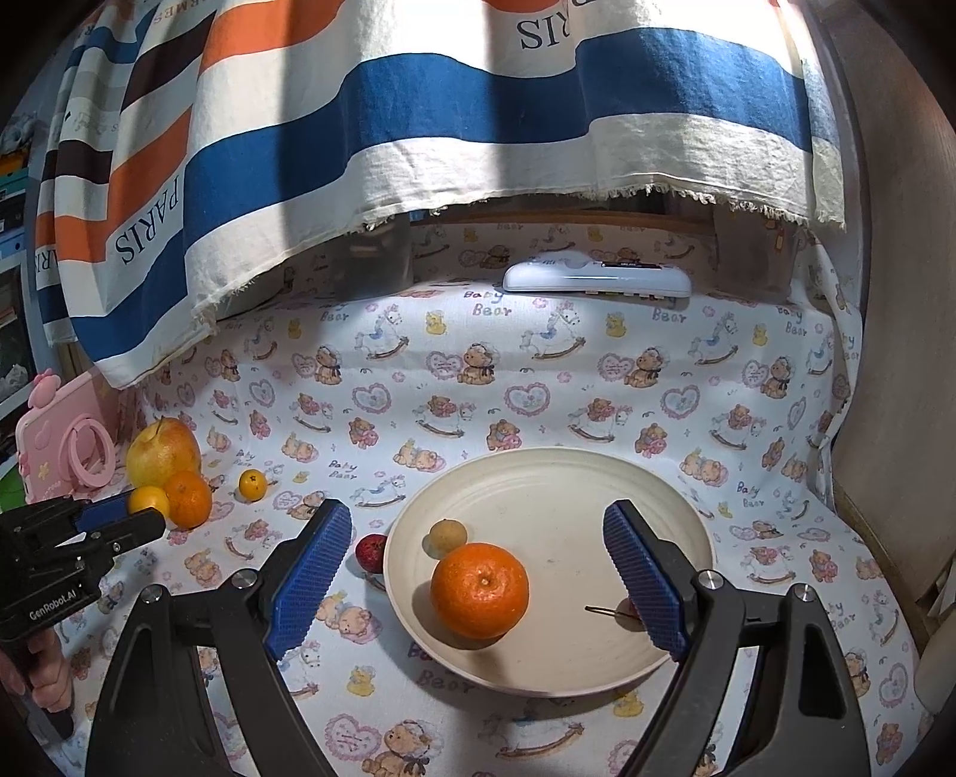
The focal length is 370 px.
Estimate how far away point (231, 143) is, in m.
0.16
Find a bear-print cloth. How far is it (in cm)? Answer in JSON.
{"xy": [538, 383], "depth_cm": 28.4}
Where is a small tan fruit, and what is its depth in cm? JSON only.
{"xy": [446, 537], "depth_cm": 21.2}
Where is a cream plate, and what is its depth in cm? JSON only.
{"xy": [568, 496], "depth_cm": 25.9}
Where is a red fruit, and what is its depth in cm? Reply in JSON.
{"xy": [371, 551], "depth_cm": 20.4}
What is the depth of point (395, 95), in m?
0.15
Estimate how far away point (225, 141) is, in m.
0.16
